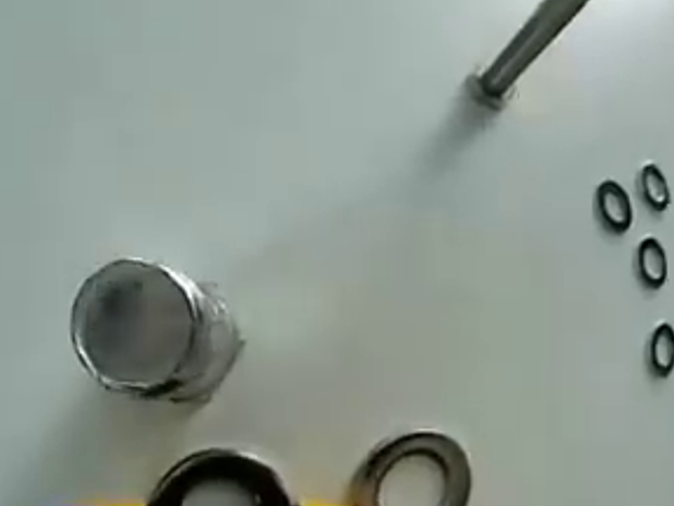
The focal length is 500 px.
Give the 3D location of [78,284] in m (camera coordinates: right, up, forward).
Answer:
(-0.067, -0.008, 0.117)

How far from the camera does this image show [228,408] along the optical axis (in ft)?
0.392

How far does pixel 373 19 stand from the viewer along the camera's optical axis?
0.156 metres

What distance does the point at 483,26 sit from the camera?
166 millimetres

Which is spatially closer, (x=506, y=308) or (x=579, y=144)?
(x=506, y=308)

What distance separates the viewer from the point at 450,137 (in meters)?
0.151

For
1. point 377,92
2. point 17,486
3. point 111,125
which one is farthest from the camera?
point 377,92

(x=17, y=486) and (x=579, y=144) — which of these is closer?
(x=17, y=486)

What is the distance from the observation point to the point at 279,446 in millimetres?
120

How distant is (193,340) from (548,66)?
17.0cm

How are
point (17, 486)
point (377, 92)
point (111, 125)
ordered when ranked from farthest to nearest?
point (377, 92) > point (111, 125) > point (17, 486)

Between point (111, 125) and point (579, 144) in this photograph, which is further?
point (579, 144)

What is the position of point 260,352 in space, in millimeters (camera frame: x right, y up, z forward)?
(-19, -25, 124)

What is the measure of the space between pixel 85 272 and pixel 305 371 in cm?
6.4

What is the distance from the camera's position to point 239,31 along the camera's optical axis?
14.4 cm

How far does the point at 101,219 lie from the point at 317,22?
0.303 ft

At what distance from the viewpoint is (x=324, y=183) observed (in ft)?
0.453

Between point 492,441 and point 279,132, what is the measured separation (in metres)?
0.108

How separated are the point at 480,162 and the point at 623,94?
0.091 m

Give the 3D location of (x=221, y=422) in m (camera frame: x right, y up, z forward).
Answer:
(-0.028, -0.043, 0.118)

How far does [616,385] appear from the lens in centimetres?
14.8

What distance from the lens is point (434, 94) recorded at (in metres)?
0.153
